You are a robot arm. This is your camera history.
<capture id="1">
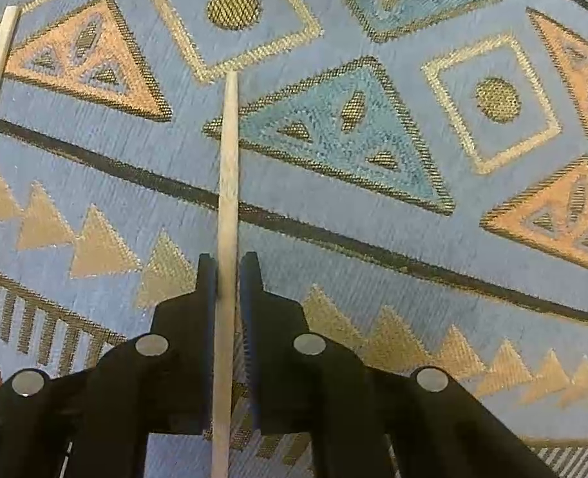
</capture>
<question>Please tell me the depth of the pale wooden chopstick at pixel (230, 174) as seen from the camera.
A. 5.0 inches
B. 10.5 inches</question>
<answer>A</answer>
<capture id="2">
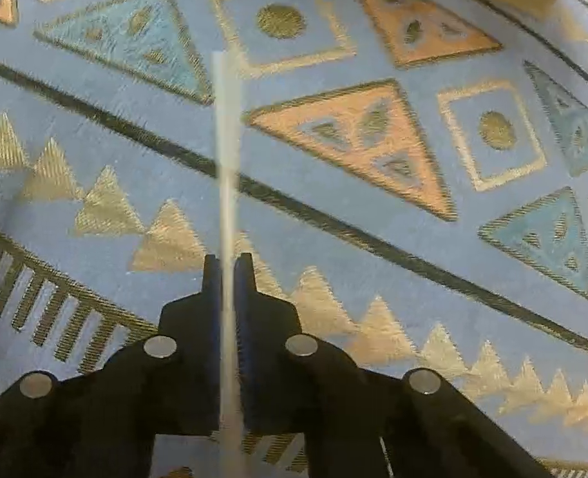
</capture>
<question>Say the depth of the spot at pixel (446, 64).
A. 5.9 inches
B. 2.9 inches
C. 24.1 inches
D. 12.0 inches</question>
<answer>A</answer>
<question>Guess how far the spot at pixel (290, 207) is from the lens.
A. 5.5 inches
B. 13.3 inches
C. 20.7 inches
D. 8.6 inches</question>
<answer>A</answer>
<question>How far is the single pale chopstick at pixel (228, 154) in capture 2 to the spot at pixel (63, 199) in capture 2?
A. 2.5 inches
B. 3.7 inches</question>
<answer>A</answer>
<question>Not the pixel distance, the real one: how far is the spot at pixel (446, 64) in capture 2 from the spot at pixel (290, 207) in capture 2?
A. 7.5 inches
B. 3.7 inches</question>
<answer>B</answer>
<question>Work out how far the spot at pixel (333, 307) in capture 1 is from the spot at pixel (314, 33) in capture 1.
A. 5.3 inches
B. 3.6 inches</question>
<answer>B</answer>
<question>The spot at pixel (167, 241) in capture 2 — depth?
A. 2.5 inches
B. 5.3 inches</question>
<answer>B</answer>
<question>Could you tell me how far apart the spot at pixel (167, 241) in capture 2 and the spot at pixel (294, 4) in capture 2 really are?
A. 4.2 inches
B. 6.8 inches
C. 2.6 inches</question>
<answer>A</answer>
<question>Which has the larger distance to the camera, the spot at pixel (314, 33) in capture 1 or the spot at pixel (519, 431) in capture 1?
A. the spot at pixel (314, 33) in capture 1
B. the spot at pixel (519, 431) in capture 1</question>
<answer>B</answer>
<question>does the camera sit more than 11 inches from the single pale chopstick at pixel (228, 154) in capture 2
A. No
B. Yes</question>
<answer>A</answer>
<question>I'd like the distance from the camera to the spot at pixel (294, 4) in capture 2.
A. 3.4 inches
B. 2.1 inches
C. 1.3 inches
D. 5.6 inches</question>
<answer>D</answer>
